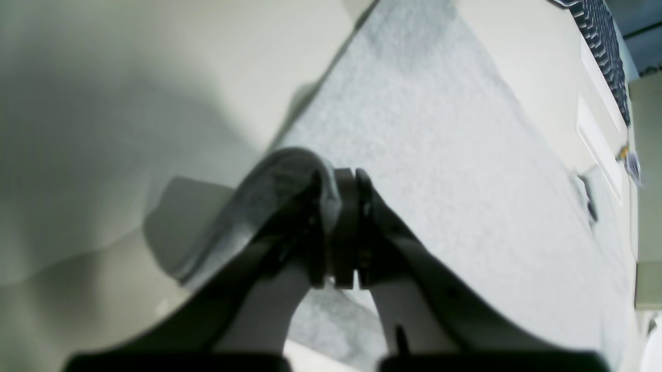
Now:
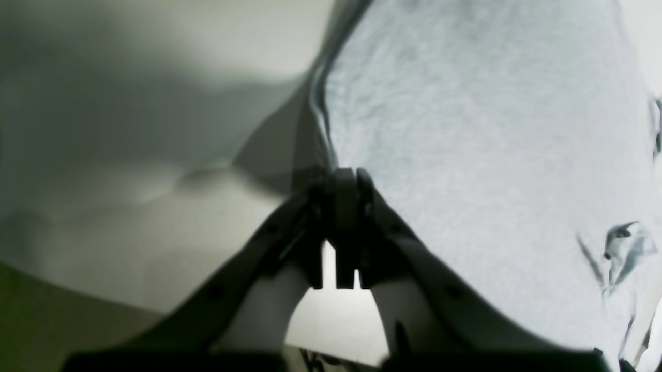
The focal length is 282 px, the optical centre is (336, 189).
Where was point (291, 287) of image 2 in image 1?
on the gripper
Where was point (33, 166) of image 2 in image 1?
out of view
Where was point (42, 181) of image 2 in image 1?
out of view
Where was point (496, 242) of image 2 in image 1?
out of view
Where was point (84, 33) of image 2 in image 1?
out of view
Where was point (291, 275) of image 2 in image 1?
on the gripper
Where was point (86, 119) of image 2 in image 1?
out of view
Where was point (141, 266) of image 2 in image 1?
out of view
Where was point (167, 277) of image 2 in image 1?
out of view
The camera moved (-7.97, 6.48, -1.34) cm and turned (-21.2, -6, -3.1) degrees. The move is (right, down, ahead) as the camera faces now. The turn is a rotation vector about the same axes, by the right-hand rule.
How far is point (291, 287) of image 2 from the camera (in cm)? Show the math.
In image 1: it moves with the camera, so can't triangulate
Estimated depth ~ 8.6 cm
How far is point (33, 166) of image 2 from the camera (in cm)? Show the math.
In image 1: out of view, so can't triangulate
Estimated depth ~ 11.1 cm
